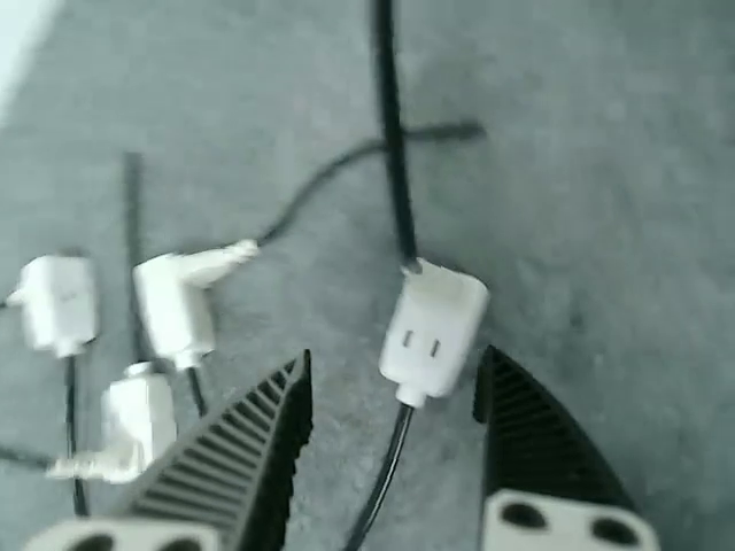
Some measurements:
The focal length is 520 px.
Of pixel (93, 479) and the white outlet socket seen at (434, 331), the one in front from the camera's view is the white outlet socket seen at (434, 331).
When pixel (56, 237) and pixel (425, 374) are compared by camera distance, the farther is pixel (56, 237).
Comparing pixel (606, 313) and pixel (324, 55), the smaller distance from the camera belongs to pixel (606, 313).
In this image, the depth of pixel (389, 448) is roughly 22.1 centimeters.
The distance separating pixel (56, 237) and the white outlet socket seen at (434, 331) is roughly 26.0 centimeters.
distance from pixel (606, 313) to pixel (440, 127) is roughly 10.7 centimeters
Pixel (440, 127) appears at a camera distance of 23.6 centimeters.
